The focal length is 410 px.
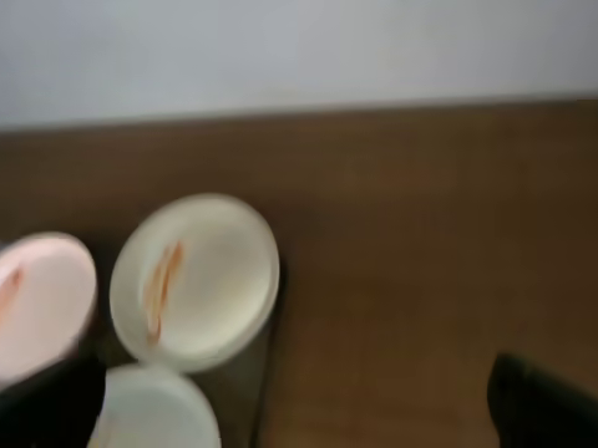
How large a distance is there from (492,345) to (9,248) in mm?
570

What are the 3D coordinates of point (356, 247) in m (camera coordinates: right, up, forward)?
(0.063, -0.025, 0.446)

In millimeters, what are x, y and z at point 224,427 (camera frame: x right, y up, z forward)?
(-68, -186, 367)

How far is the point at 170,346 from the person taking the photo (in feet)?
1.359

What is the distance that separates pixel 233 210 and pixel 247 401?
0.203 meters

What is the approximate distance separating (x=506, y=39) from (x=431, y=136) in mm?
131

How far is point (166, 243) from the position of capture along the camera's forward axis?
0.466 metres

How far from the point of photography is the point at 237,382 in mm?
387

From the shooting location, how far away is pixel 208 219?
0.471 metres

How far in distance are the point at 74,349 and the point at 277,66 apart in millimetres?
410

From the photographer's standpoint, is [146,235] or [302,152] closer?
[146,235]

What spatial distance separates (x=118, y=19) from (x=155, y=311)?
35.6 centimetres

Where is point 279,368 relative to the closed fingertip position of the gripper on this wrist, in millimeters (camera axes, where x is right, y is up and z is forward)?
(-17, -105, 293)

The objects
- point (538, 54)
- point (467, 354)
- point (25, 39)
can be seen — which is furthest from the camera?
point (25, 39)

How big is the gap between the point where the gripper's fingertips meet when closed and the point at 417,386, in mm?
304

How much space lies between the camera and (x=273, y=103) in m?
0.569

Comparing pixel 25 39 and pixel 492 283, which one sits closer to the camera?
pixel 492 283

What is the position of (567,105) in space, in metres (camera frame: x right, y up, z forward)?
(0.334, 0.148, 0.502)

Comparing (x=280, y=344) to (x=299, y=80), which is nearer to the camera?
(x=280, y=344)

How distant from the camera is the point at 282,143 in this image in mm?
556

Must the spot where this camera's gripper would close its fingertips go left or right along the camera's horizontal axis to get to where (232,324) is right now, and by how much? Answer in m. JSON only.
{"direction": "left", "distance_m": 0.067}

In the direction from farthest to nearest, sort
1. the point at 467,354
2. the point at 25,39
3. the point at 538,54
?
the point at 25,39 → the point at 538,54 → the point at 467,354

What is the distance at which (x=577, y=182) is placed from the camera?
44.2 cm

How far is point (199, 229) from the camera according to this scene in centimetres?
47.1

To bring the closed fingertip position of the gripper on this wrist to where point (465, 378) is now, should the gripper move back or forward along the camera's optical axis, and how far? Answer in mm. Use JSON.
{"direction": "forward", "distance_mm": 260}

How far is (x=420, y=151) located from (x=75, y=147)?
525 millimetres

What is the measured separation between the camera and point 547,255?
40.3 centimetres
